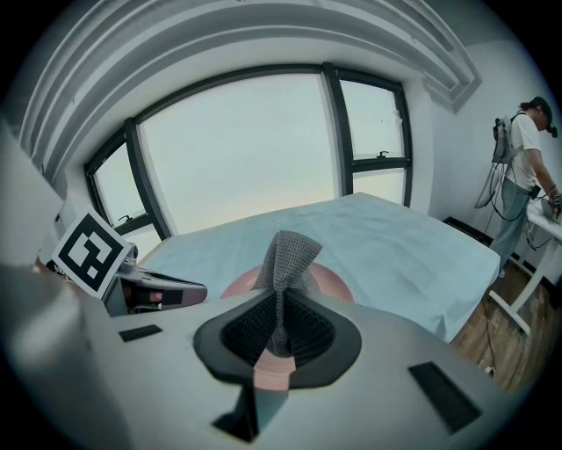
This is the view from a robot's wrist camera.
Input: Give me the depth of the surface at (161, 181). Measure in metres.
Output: 0.886 m
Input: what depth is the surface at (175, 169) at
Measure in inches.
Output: 34.4 in
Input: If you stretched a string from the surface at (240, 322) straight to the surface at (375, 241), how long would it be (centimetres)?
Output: 41.7 cm
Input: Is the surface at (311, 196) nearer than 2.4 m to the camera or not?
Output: yes
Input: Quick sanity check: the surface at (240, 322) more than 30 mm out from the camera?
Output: yes
